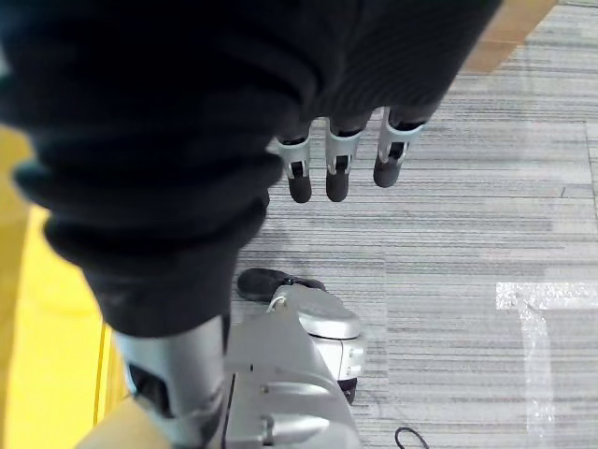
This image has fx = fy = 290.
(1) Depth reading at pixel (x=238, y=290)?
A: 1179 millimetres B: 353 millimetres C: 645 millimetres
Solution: C
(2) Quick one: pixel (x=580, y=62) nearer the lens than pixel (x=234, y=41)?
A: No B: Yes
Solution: A
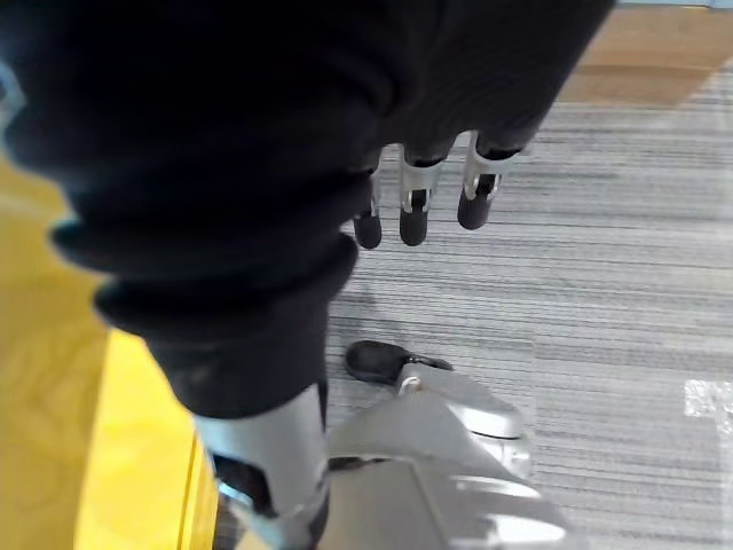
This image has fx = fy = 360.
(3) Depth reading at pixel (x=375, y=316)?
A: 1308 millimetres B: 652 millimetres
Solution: B
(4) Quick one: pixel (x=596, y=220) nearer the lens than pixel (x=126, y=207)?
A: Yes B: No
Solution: B
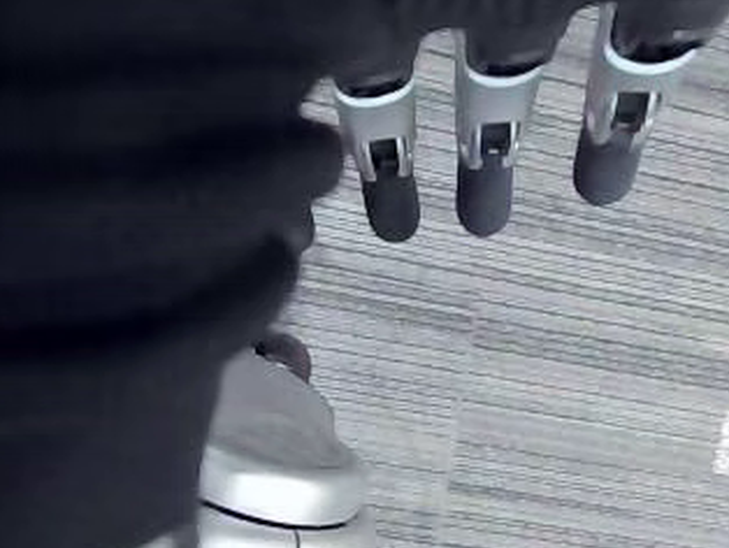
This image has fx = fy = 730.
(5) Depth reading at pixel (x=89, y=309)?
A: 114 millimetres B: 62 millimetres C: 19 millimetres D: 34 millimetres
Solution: B
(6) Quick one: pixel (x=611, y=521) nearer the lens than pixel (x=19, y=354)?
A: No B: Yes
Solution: A
